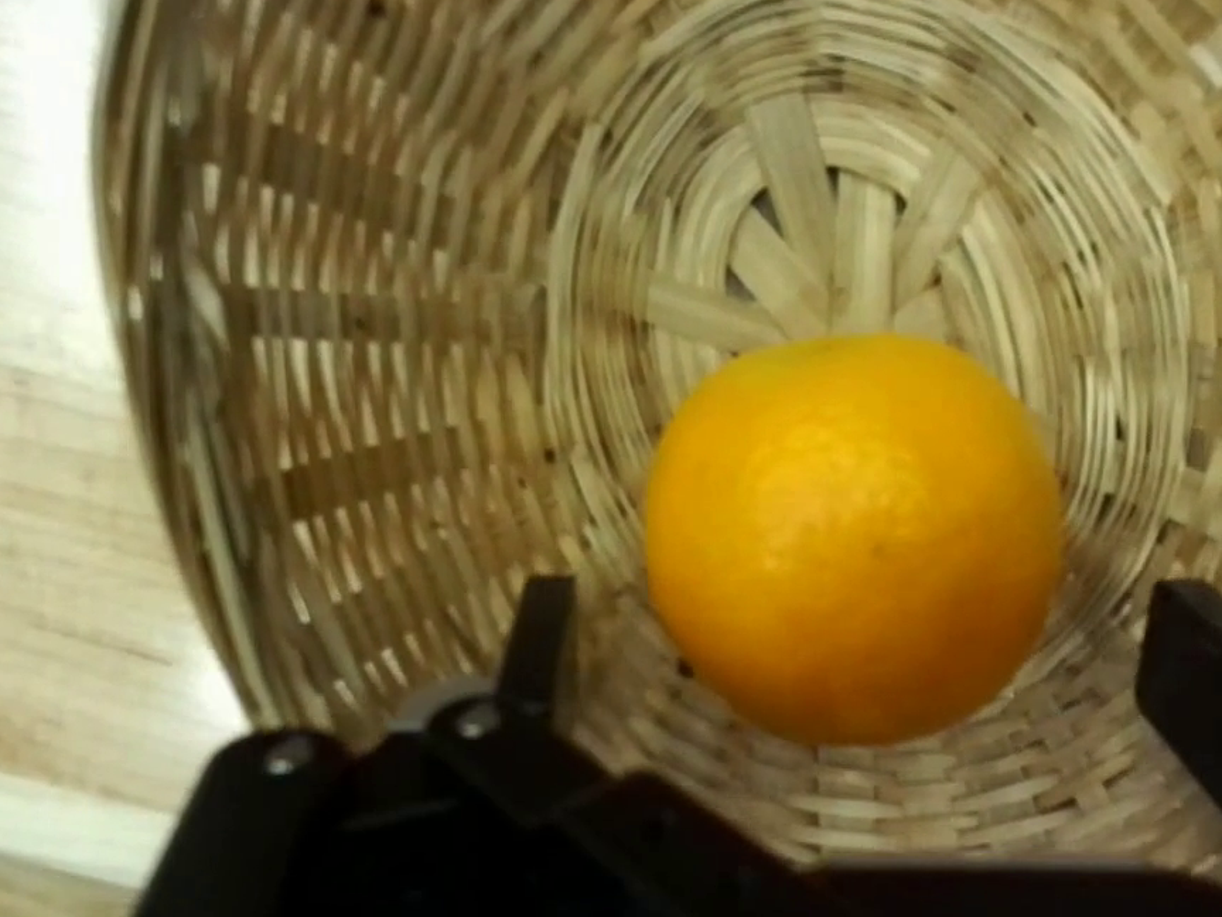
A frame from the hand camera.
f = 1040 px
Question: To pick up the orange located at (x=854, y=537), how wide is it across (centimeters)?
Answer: 5.4 cm.

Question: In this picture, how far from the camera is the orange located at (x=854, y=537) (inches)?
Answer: 4.6 in.

